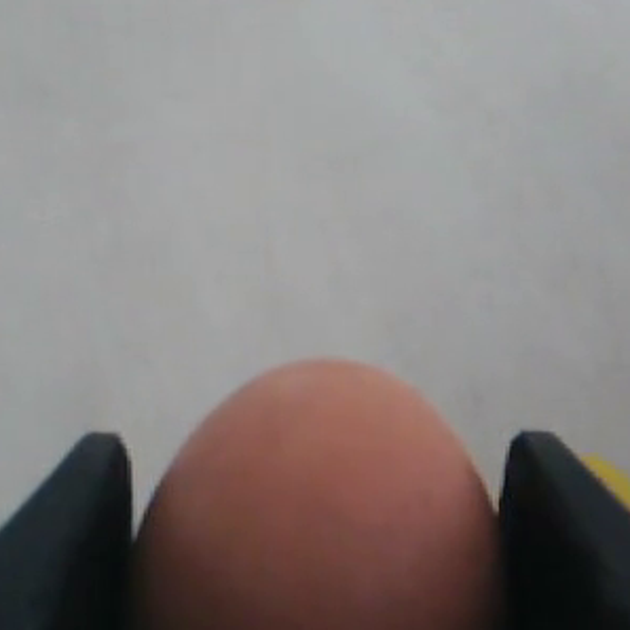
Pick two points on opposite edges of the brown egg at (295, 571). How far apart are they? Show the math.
True size: about 3.6 cm
Edge pixels: (134, 571), (499, 571)
Size in the image = 499 - 134 = 365 px
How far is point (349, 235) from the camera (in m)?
0.258
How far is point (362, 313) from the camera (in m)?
0.239
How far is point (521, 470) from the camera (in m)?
0.111
